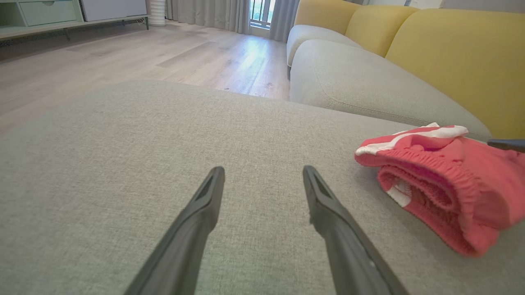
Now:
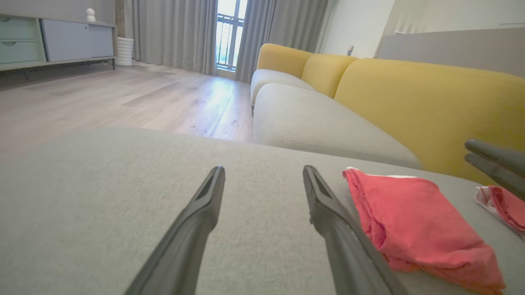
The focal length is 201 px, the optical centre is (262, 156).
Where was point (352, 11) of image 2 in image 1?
out of view
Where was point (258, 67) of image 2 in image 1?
[296, 23]
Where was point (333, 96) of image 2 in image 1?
[384, 55]
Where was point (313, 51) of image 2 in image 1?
[361, 2]
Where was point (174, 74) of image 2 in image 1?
[206, 33]
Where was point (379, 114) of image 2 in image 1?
[444, 77]
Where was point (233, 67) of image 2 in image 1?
[267, 24]
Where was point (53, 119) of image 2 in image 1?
[94, 79]
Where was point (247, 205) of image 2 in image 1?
hidden
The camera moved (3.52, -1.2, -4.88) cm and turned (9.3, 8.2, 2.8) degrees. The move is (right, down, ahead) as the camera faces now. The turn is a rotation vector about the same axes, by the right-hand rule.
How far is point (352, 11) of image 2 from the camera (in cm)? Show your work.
Same point in image 1: out of view, so can't triangulate
Depth ≈ 218.8 cm
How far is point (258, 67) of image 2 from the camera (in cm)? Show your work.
Same point in image 1: (296, 23)
Lens distortion: small
Without the rotation = (296, 23) rotated by (-9.3, -8.2, -2.8) degrees = (260, 66)
Disparity in x = 260 - 258 = 2 px, too small to triangulate
Depth ≈ 268.9 cm
